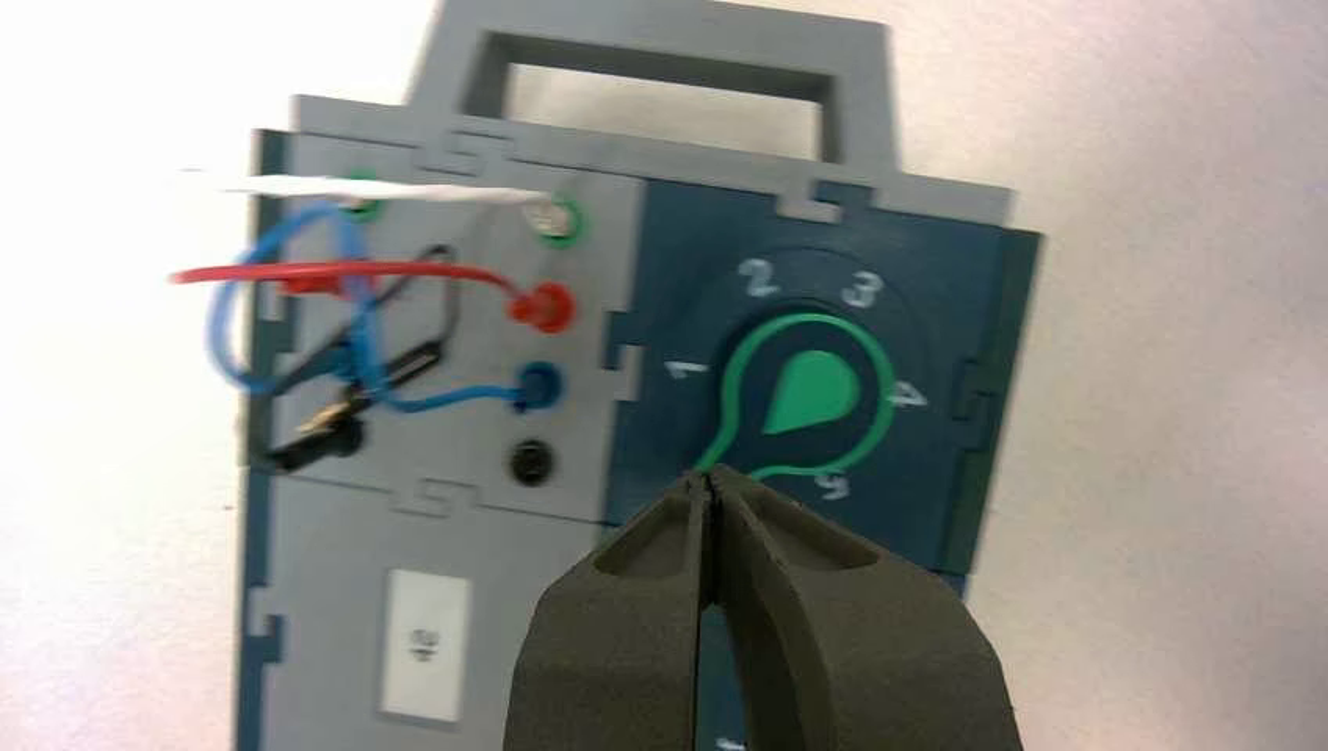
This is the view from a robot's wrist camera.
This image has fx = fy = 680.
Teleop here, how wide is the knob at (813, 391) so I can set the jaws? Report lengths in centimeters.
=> About 4.4 cm.
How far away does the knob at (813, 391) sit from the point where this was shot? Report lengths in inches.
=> About 6.7 in.
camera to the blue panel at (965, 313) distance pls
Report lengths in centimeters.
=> About 18.6 cm.
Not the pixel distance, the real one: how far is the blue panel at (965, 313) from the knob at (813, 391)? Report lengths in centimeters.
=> About 5.3 cm.
